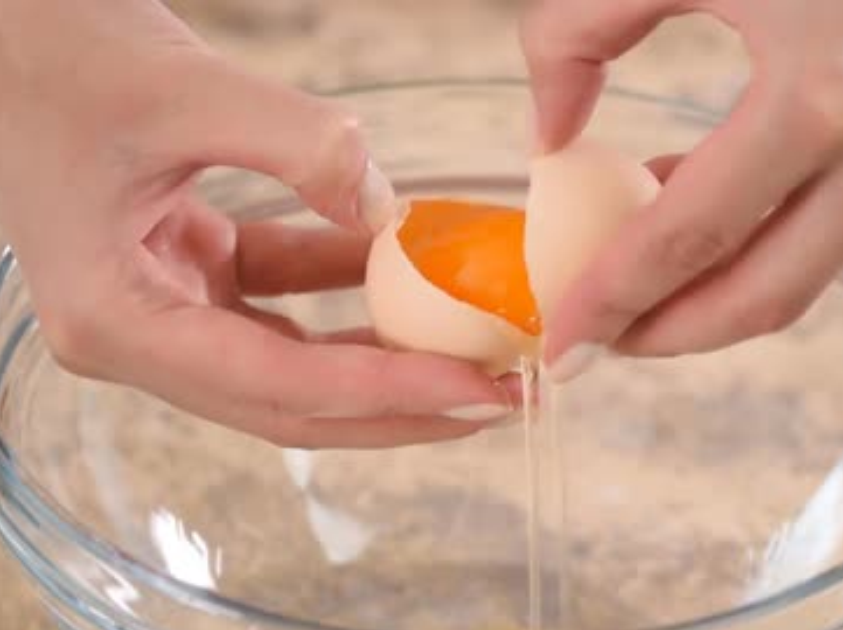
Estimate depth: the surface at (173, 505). Approx. 68.5 centimeters.
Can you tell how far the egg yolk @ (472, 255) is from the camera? Approx. 60.2 centimeters.
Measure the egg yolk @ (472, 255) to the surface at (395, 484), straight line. Approx. 13.4 centimeters.
